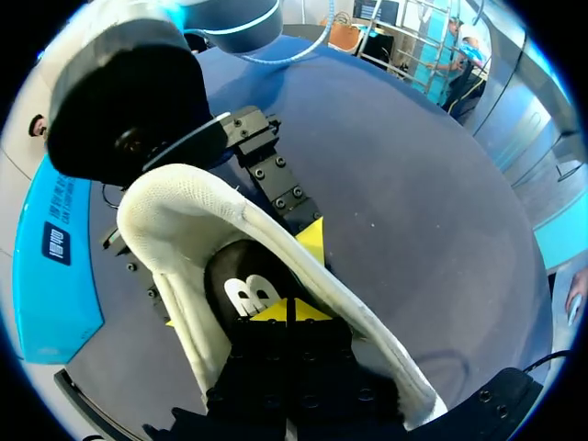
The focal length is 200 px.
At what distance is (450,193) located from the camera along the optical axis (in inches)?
6.86

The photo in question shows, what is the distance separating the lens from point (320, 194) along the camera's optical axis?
18.0cm

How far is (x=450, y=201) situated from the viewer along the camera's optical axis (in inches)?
6.71

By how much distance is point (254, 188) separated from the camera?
0.610 ft

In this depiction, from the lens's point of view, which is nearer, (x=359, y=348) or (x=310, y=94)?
(x=359, y=348)

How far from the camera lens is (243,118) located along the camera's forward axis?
0.090m

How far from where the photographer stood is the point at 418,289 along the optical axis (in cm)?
14.2

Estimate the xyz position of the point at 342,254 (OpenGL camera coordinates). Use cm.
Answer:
(4.2, -2.4, -15.8)

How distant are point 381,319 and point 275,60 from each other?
18.73 inches

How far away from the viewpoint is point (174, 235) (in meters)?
0.077

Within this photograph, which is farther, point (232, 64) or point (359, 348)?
point (232, 64)

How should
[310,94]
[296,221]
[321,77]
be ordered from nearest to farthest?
[296,221] → [310,94] → [321,77]

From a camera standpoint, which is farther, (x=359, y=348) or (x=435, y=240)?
(x=435, y=240)

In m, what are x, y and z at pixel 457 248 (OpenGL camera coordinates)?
(0.176, -0.025, -0.151)

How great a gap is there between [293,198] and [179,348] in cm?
16.9

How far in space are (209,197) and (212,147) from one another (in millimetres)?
42

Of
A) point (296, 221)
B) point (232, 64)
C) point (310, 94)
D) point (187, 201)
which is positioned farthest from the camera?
point (232, 64)

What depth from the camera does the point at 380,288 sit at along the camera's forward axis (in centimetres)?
14.6

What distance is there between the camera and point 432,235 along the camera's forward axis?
0.520 feet

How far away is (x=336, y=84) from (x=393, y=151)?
0.159 m

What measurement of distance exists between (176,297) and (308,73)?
36.9cm

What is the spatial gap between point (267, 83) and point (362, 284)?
0.324 metres

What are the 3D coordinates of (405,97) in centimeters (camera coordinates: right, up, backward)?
(19.7, 22.1, -24.2)
